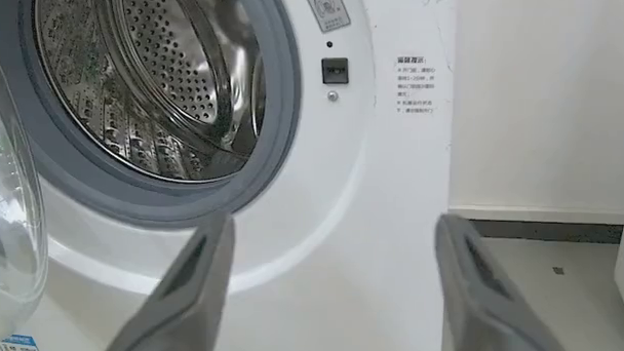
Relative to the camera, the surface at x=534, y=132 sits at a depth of 0.89 metres.
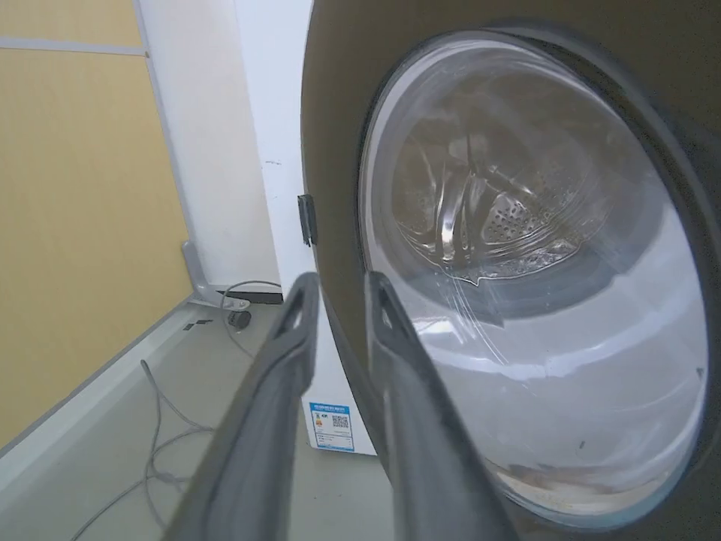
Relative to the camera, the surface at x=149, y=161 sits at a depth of 0.93 metres.
